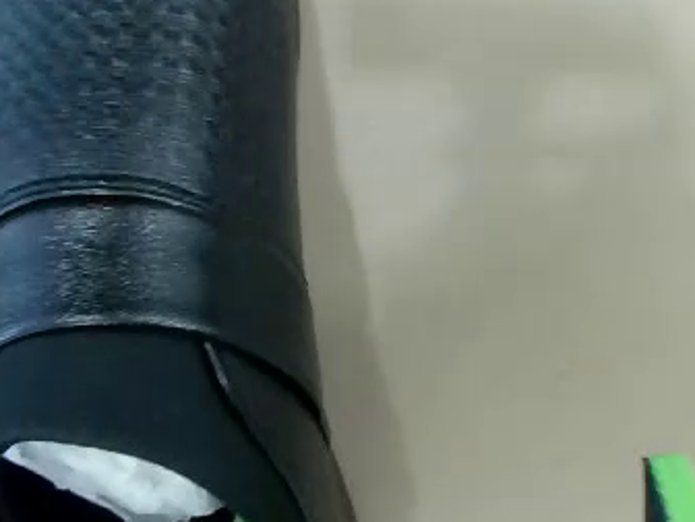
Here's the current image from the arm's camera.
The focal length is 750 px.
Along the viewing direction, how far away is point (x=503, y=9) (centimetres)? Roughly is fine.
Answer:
About 18 centimetres.
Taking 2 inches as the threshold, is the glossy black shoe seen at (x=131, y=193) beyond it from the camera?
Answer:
Yes.
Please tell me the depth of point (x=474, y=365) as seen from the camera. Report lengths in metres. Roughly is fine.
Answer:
About 0.20 metres.
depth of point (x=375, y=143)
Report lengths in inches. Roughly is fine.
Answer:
About 7 inches.
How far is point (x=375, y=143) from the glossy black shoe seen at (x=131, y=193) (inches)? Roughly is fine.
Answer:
About 3 inches.
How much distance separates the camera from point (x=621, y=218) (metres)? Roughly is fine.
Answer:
About 0.19 metres.
